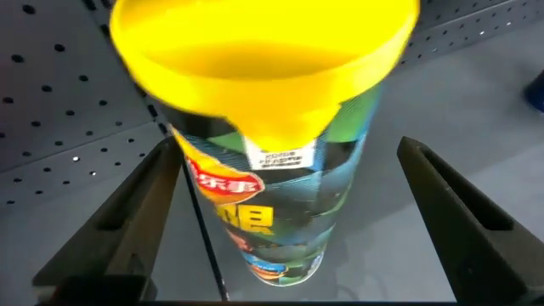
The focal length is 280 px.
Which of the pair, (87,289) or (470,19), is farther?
(470,19)

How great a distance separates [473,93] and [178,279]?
1.243ft

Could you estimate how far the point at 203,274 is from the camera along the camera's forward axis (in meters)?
0.23

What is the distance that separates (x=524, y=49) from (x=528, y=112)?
0.10 m

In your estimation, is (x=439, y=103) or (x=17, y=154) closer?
(x=17, y=154)

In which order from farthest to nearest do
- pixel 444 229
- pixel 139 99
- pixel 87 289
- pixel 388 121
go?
pixel 388 121 → pixel 139 99 → pixel 444 229 → pixel 87 289

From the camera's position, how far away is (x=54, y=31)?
0.19m

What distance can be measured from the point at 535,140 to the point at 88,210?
0.47 m

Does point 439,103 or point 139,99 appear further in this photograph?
point 439,103

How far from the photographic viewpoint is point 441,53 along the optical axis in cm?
36.0

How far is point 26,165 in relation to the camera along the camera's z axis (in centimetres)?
26.6

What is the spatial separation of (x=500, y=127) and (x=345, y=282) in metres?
0.25

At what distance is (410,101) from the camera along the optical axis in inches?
12.91

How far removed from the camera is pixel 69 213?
0.28 m

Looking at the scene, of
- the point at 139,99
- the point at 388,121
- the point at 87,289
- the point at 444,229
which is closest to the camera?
the point at 87,289

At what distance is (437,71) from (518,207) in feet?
0.61

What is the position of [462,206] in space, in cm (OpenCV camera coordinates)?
(5.8, 1.4, 8.2)

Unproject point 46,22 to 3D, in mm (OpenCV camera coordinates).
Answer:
(-148, -91, 182)

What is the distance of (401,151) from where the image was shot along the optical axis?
0.12 m

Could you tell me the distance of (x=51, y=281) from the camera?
2.50 inches

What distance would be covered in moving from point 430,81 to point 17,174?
18.37 inches

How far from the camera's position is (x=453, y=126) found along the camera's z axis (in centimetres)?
30.5

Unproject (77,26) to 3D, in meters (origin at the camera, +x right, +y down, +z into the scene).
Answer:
(-0.133, -0.091, 0.188)
